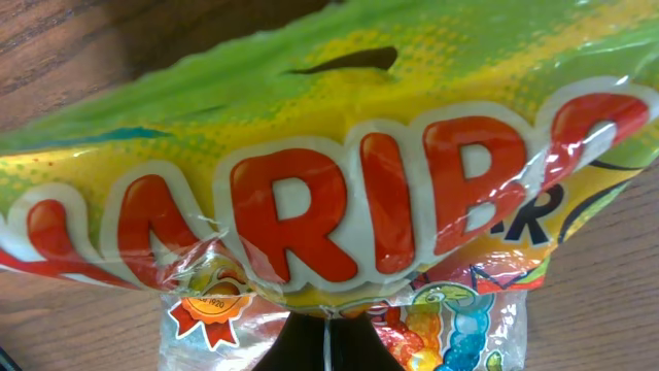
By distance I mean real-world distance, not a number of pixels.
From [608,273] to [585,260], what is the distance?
0.43 inches

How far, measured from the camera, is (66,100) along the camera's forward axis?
0.299 ft

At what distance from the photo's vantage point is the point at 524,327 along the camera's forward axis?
122 mm

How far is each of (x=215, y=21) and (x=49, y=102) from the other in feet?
0.176

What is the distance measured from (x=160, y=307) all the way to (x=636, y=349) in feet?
0.602

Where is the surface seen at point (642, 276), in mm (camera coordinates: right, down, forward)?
(106, 31, 112)

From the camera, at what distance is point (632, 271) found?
0.363 ft

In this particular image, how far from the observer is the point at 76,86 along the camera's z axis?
3.51 inches

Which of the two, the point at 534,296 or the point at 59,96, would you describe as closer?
the point at 59,96

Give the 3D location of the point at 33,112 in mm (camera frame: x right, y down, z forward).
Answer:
(-82, -20, 93)

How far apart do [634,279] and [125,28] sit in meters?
0.173

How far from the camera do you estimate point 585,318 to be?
12.2 centimetres

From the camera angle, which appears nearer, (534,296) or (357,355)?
(357,355)

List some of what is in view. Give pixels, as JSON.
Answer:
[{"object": "bag", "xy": [330, 176]}]

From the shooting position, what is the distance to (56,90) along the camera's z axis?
90mm

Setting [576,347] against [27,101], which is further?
[576,347]

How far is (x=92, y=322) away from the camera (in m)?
0.132

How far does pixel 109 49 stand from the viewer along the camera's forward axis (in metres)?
0.085
